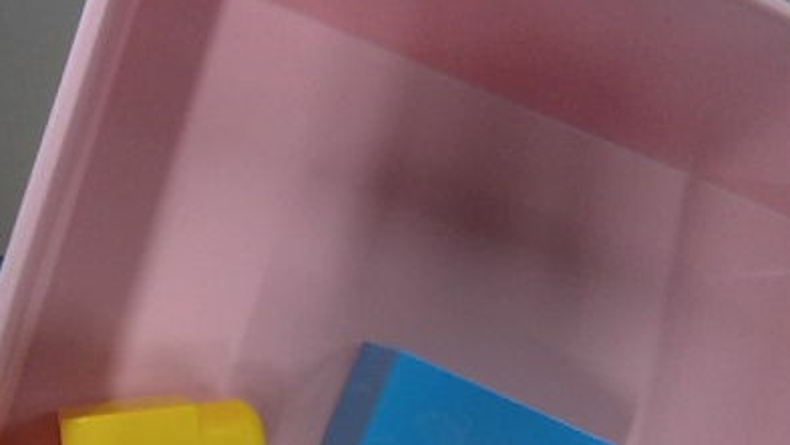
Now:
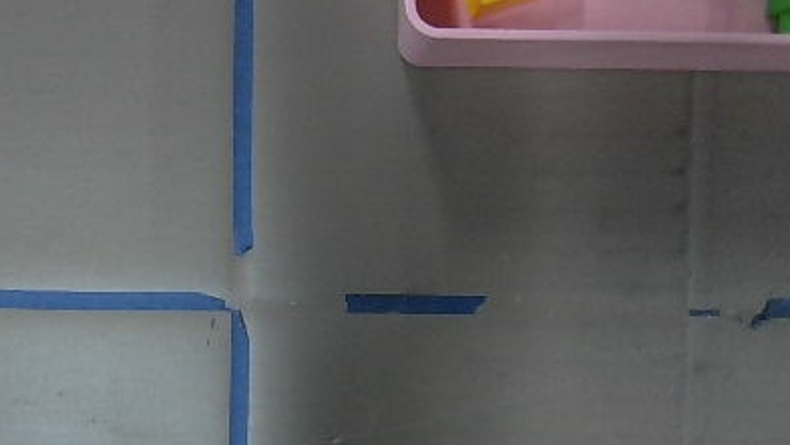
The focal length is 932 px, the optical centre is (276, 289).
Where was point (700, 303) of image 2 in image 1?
out of view
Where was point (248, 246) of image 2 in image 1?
out of view
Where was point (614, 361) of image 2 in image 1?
out of view
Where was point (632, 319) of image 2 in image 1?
out of view
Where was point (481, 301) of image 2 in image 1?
out of view
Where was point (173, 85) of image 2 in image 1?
out of view
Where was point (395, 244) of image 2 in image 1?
out of view
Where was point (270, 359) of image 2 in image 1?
out of view
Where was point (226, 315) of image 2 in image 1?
out of view
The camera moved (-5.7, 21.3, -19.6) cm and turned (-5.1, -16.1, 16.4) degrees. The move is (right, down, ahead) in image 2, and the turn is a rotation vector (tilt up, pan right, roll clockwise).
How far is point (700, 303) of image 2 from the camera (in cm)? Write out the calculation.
Match in image 1: out of view, so can't triangulate
Depth ≈ 49.5 cm
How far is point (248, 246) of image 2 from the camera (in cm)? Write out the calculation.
Match in image 1: out of view, so can't triangulate
Depth ≈ 49.6 cm
